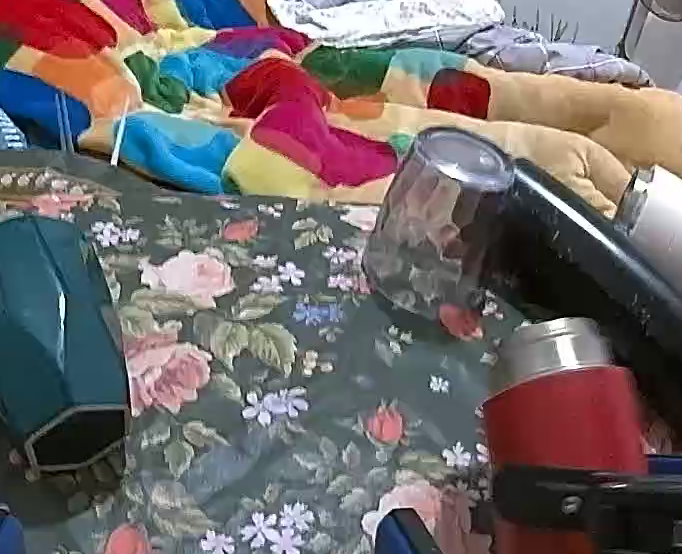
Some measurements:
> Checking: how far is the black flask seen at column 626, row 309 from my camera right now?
308 millimetres
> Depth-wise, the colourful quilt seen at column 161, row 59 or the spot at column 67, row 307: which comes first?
The spot at column 67, row 307
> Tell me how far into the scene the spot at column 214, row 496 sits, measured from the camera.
227 millimetres
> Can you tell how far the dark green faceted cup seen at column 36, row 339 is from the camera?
197 millimetres
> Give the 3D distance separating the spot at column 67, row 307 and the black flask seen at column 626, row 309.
274 millimetres
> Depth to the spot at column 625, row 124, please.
727 millimetres
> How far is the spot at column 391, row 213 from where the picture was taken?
322 millimetres
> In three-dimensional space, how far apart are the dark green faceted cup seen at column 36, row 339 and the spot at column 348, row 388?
143 millimetres
